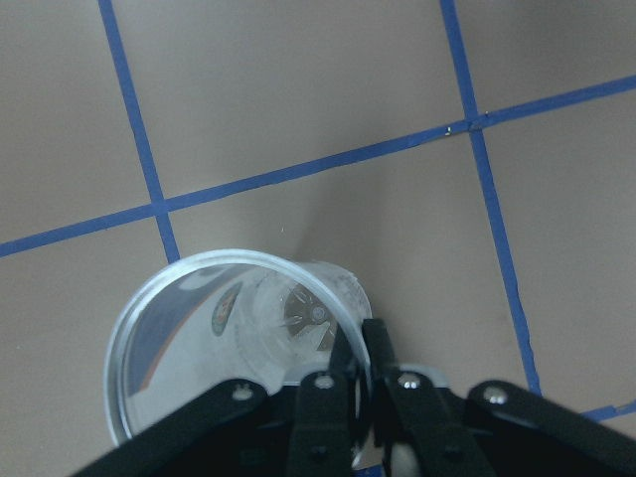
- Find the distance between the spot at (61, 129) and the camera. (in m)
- About 0.34 meters.
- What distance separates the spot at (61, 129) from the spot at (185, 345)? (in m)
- About 0.23 meters.
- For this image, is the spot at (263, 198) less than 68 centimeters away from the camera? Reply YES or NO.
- YES.
